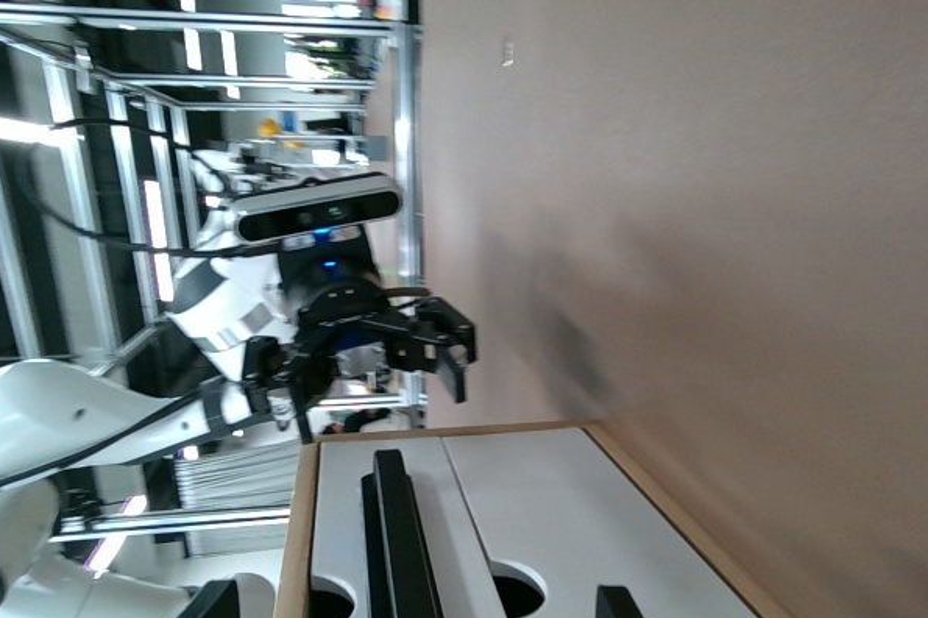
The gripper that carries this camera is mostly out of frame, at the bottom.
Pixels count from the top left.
What do the fingertips have to move, sideways, up/down and forward/back, to reach the handle @ (404, 610)? Measure in metres. Return JSON. Count left and down and forward as positive.
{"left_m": 0.008, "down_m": 0.020, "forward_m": 0.031}
